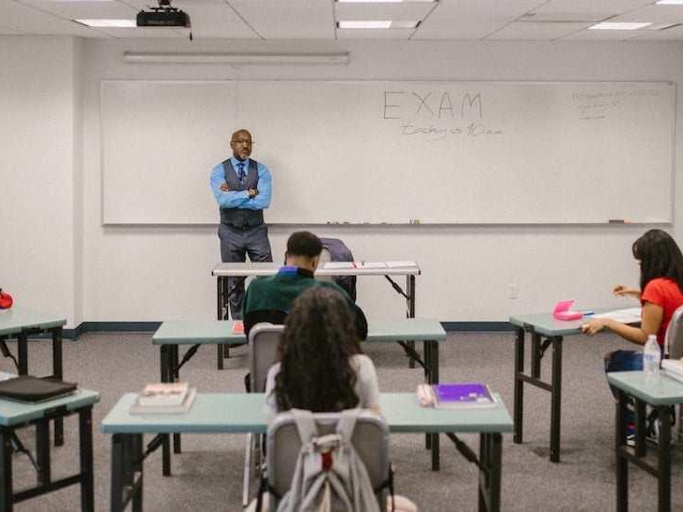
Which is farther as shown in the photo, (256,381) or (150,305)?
(150,305)

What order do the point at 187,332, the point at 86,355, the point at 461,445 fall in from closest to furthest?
1. the point at 461,445
2. the point at 187,332
3. the point at 86,355

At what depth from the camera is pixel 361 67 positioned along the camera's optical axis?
757 cm

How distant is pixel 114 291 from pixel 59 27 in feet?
7.22

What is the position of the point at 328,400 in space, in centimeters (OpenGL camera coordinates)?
(-4, -43, -280)

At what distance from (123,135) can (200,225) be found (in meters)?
0.95

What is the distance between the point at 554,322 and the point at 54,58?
466 cm

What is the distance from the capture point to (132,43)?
7.55 metres

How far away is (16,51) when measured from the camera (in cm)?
740

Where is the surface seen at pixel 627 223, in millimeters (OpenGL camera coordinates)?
(2389, 269, -7712)

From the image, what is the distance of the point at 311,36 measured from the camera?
7290 millimetres

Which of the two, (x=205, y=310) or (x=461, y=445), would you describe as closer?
(x=461, y=445)

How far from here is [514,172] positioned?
7.67m

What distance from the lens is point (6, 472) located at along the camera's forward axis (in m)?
3.29

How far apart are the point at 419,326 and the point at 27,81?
433cm

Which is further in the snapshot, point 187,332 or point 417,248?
point 417,248

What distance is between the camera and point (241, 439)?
494 cm

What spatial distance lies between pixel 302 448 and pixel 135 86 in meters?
5.53

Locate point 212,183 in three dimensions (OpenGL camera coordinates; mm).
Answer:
(-1013, 570, -7379)

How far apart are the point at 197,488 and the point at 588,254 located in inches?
179

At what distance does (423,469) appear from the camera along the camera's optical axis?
4.49m

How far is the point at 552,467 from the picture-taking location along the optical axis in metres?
4.54

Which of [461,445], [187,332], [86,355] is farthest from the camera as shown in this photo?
[86,355]
